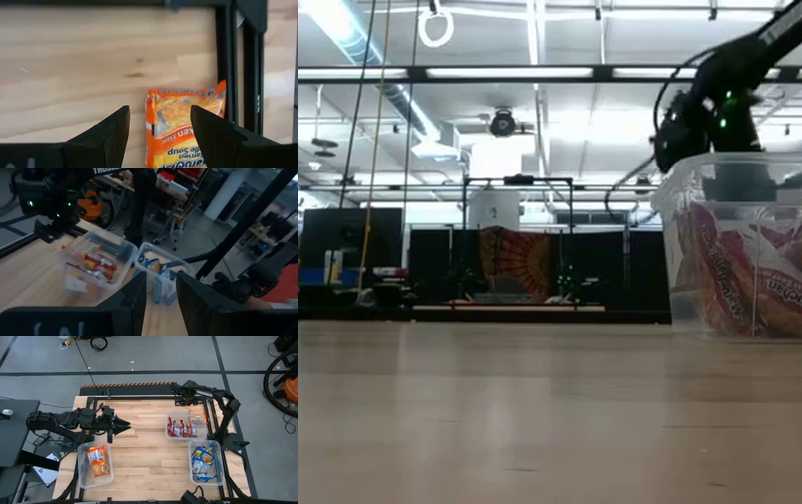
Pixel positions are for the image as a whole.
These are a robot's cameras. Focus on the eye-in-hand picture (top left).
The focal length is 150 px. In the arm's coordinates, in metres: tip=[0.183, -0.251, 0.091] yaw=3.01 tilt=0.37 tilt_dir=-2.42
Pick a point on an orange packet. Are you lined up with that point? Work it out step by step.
Orange packet: pixel (185, 125)
Going straight down, the gripper lands at: (137, 92)
Gap right in the image ≈ 0.057 m
Gap up in the image ≈ -0.041 m
Image right, in the arm's axes = (cos(yaw), sin(yaw)) = (cos(3.01), sin(3.01)) = (-0.991, 0.131)
Image up, in the arm's axes = (-sin(yaw), cos(yaw)) = (-0.131, -0.991)
Move = gap right · image right + gap up · image up = 0.057 · (-0.991, 0.131) + (-0.041) · (-0.131, -0.991) = (-0.051, 0.048) m
Target = tip + move = (0.183, -0.251) + (-0.051, 0.048) = (0.132, -0.203) m
Length of the move = √((-0.051)² + 0.048²) = 0.070 m
Lined up (within 0.02 m)? 0.070 ≥ 0.02, so no
